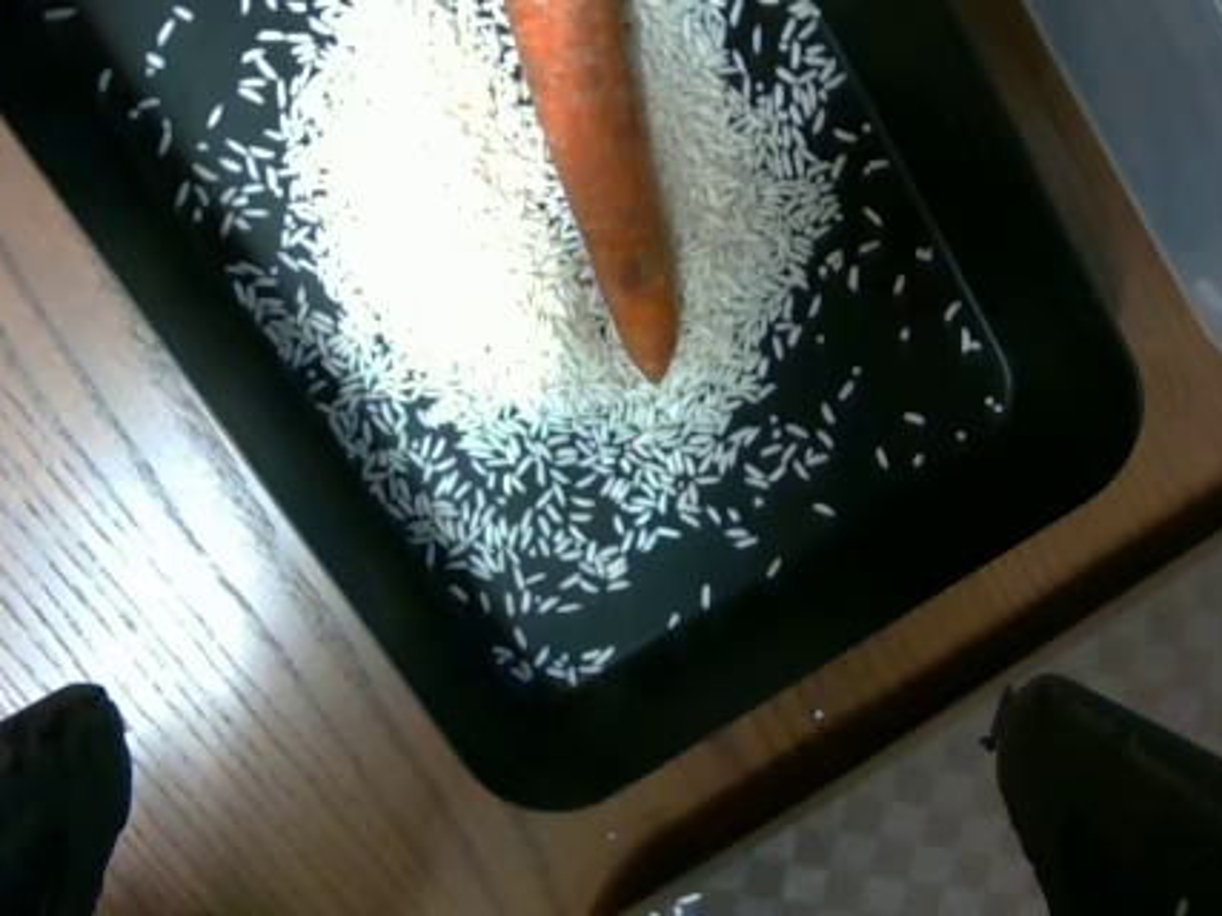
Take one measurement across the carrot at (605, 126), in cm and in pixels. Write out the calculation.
Physical size: about 2.3 cm
Edge pixels: (548, 139), (643, 118)
Apparent size = sqrt((643 - 548)^2 + (139 - 118)^2) = 97 px
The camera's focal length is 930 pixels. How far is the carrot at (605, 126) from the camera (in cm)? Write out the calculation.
Depth = focal length * physical size / apparent size = 930 * 2.3 / 97 = 22.1 cm
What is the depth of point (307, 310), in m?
0.24
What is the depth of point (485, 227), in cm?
23.9
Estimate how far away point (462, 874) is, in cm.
27.4
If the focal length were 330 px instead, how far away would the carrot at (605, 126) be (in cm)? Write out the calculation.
Depth = focal length * physical size / apparent size = 330 * 2.3 / 97 = 7.8 cm
